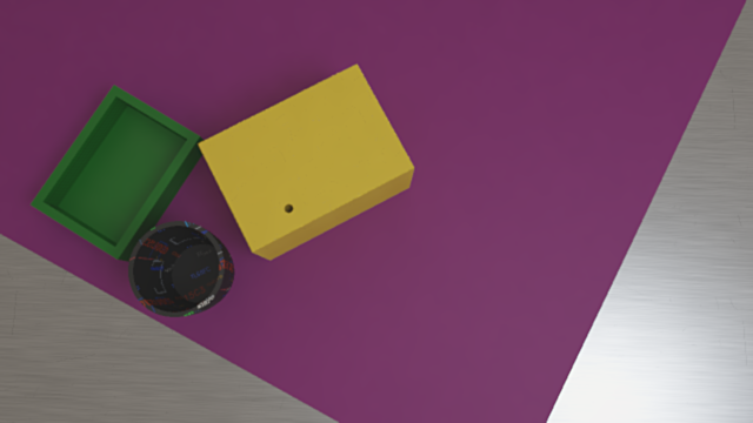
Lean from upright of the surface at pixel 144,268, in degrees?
4

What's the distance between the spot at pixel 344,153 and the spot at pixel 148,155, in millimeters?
159

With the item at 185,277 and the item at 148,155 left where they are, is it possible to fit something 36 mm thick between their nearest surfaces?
no

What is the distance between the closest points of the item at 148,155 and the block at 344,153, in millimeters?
18

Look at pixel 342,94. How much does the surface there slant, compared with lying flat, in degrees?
0

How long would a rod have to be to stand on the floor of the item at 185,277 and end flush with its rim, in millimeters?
55

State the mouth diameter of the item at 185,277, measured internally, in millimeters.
53

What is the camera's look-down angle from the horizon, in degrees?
81

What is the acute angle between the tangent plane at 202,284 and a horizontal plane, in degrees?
0

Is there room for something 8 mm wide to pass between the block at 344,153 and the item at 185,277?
yes

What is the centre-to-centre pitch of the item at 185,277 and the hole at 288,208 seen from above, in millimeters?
79

